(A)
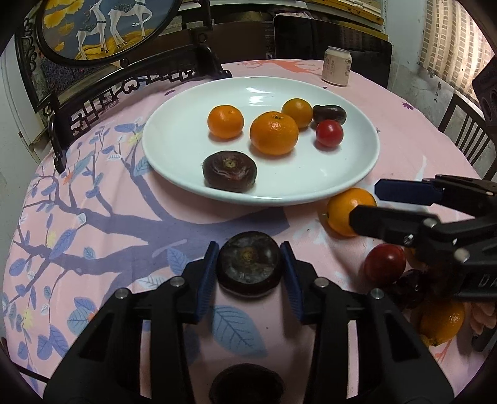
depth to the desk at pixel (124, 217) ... 15 cm
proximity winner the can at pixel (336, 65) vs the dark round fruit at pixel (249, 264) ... the dark round fruit
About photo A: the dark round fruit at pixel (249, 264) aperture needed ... 4 cm
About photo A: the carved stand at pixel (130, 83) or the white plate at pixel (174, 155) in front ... the white plate
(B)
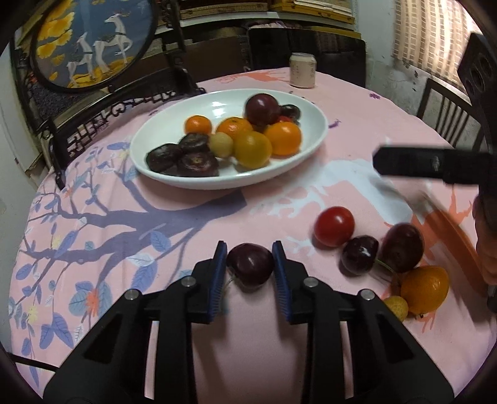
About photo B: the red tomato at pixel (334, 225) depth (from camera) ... 12 cm
